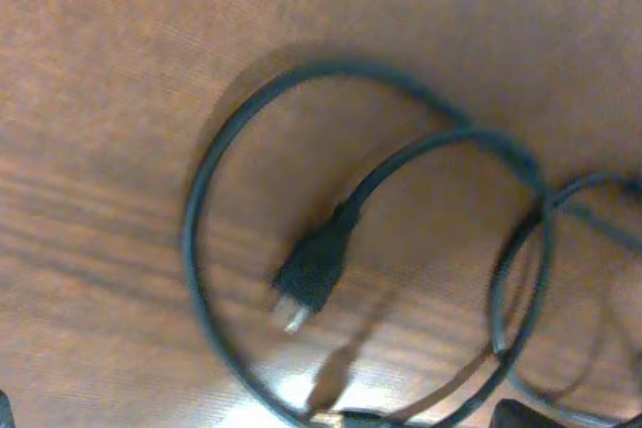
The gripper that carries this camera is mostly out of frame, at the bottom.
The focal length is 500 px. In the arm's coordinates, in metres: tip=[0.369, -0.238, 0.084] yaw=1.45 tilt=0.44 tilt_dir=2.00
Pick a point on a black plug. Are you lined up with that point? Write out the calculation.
Black plug: pixel (308, 270)
Spot straight below the gripper: (162, 282)
Gap right in the picture ≈ 0.055 m
Gap up in the picture ≈ 0.002 m
Picture right, in the arm's axes = (cos(yaw), sin(yaw)) = (cos(1.45), sin(1.45)) = (0.121, 0.993)
Picture up, in the arm's axes = (-sin(yaw), cos(yaw)) = (-0.993, 0.121)
Move = gap right × picture right + gap up × picture up = 0.055 × (0.121, 0.993) + 0.002 × (-0.993, 0.121) = (0.005, 0.055) m
New position = tip + move = (0.369, -0.238) + (0.005, 0.055) = (0.374, -0.183) m
Length of the move = √(0.005² + 0.055²) = 0.055 m
Lined up (within 0.02 m)? 0.055 ≥ 0.02, so no
